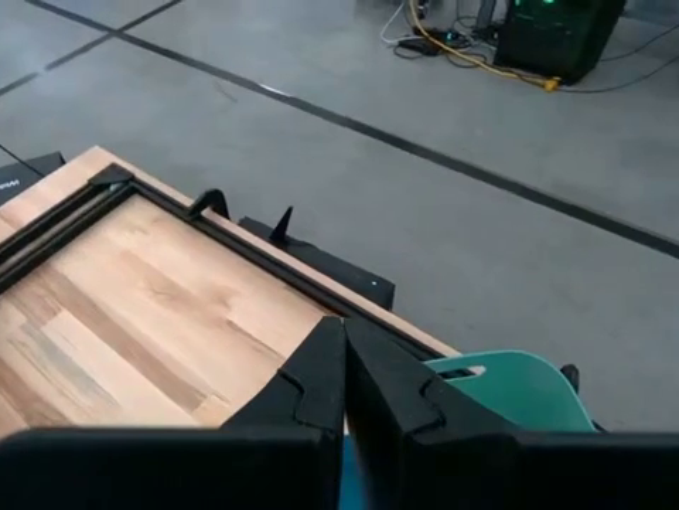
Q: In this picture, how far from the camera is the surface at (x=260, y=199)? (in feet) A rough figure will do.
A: 7 feet
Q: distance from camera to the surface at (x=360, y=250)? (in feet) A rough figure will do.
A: 6 feet
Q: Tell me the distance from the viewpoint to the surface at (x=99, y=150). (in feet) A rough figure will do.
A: 3 feet
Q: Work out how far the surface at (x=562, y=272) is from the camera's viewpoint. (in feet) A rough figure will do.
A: 6 feet
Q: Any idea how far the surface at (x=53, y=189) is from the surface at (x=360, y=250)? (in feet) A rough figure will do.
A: 4 feet
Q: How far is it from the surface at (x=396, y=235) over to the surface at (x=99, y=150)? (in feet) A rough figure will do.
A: 4 feet
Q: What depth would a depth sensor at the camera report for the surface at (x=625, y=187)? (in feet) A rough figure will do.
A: 7 feet
